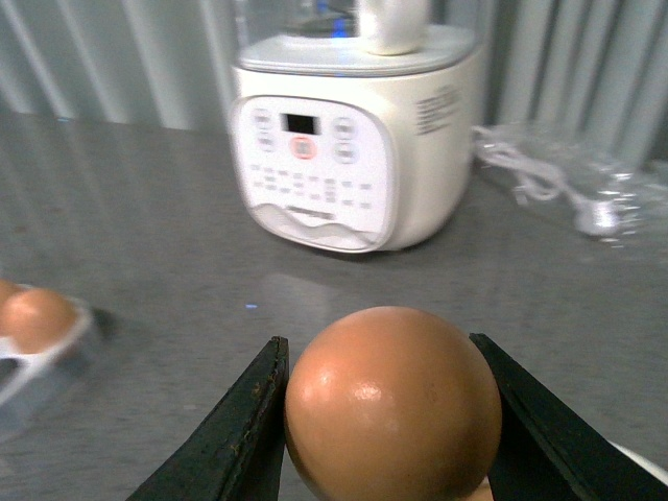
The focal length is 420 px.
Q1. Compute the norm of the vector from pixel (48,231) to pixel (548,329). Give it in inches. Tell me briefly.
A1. roughly 20.5 inches

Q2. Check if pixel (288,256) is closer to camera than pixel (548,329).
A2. no

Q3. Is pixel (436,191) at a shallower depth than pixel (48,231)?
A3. yes

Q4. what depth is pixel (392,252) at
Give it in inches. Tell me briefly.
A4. The depth is 15.5 inches.

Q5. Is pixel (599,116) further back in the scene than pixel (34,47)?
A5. no

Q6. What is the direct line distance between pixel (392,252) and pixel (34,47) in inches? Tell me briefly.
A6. Approximately 30.1 inches.

